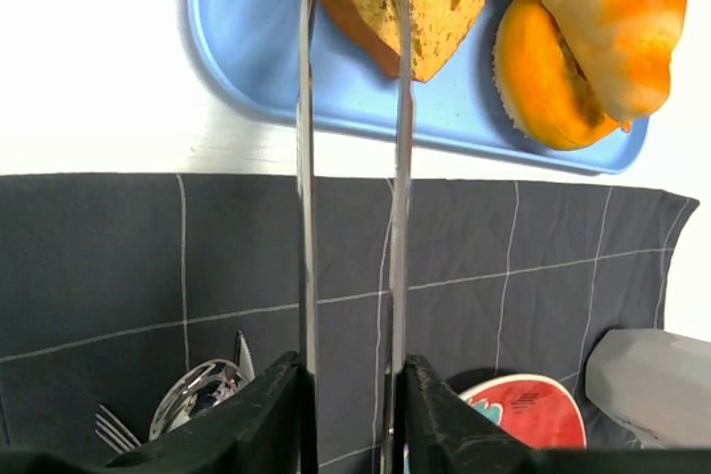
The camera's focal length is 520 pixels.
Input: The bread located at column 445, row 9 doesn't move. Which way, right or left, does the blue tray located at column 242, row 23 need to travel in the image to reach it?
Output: right
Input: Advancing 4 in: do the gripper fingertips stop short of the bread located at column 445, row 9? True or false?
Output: true
